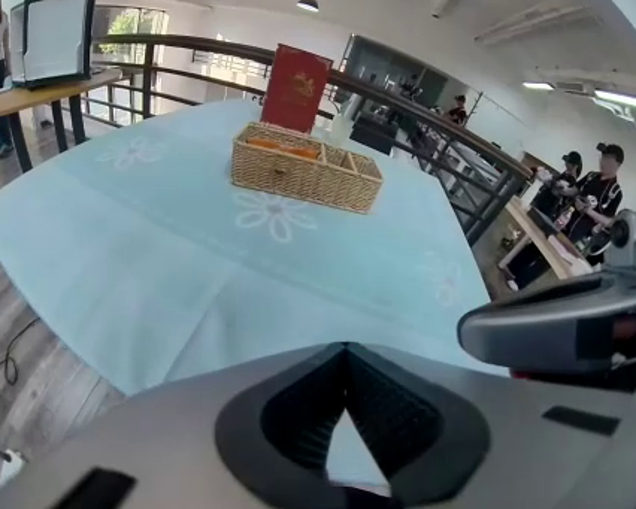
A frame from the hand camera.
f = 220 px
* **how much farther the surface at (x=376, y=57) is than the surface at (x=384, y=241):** 12.4 ft
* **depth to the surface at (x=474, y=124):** 14.1 ft
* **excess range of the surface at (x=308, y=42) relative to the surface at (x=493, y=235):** 5.3 ft
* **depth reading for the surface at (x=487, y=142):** 3.0 ft
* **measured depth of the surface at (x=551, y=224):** 3.1 ft
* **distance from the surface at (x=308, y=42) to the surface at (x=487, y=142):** 19.3 ft
